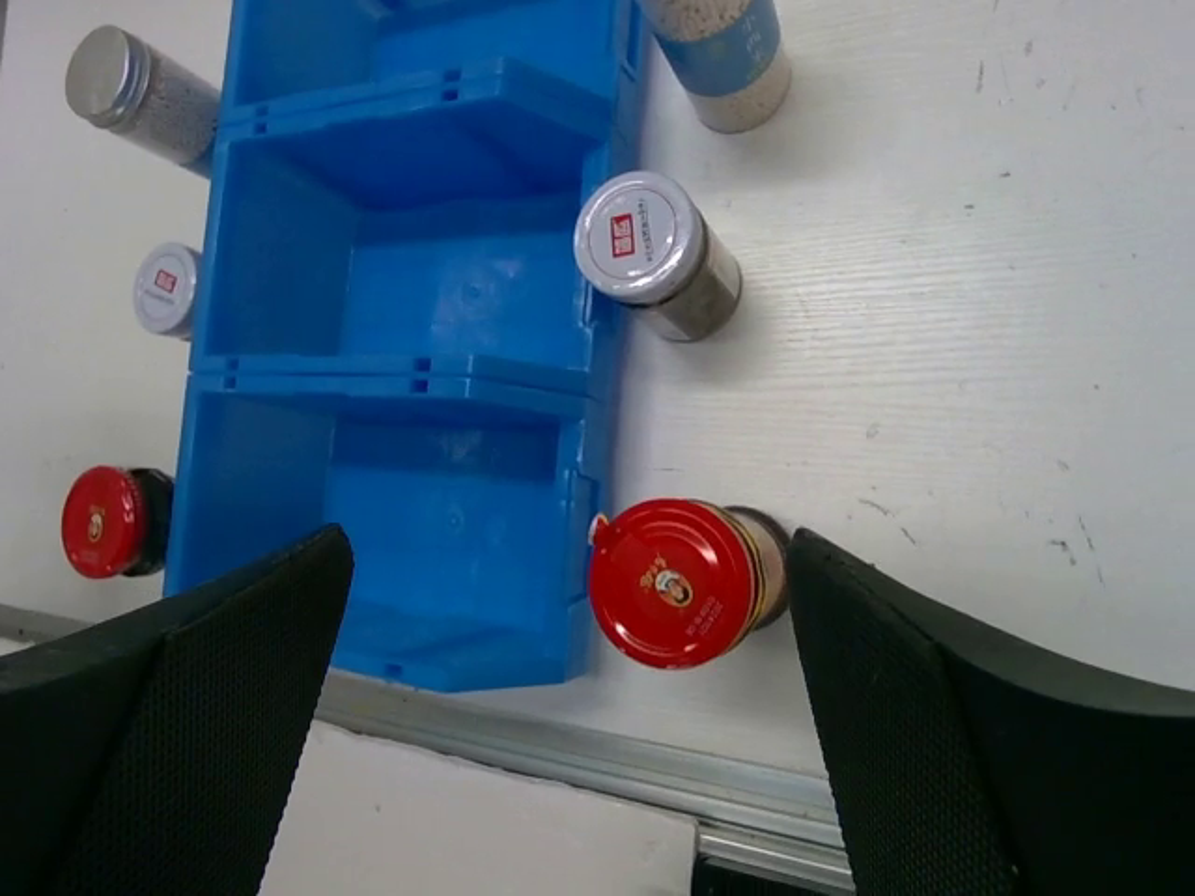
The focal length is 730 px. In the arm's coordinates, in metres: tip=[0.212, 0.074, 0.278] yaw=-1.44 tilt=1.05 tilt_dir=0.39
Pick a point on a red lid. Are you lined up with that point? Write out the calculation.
Red lid: at (669, 570)
Going straight down, the gripper lands at: (731, 539)
Offset right in the picture ≈ -0.023 m
Offset up in the picture ≈ -0.012 m
Picture right, in the arm's axes = (cos(yaw), sin(yaw)) = (cos(-1.44), sin(-1.44)) = (0.130, -0.991)
Picture up, in the arm's axes = (-sin(yaw), cos(yaw)) = (0.991, 0.130)
Move = offset right · picture right + offset up · picture up = -0.023 · (0.130, -0.991) + (-0.012) · (0.991, 0.130) = (-0.015, 0.021) m
Target = tip + move = (0.212, 0.074) + (-0.015, 0.021) = (0.197, 0.095) m
Length of the move = √((-0.015)² + 0.021²) = 0.026 m
Lined up (within 0.02 m)? 0.026 ≥ 0.02, so no
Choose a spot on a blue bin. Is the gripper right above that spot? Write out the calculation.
Blue bin: at (462, 484)
Going straight down, the gripper lands at: (731, 539)
Offset right in the picture ≈ -0.209 m
Offset up in the picture ≈ 0.035 m
Picture right, in the arm's axes = (cos(yaw), sin(yaw)) = (cos(-1.44), sin(-1.44)) = (0.130, -0.991)
Picture up, in the arm's axes = (-sin(yaw), cos(yaw)) = (0.991, 0.130)
Move = offset right · picture right + offset up · picture up = -0.209 · (0.130, -0.991) + 0.035 · (0.991, 0.130) = (0.008, 0.212) m
Target = tip + move = (0.212, 0.074) + (0.008, 0.212) = (0.220, 0.286) m
Length of the move = √(0.008² + 0.212²) = 0.212 m
Lined up (within 0.02 m)? 0.212 ≥ 0.02, so no
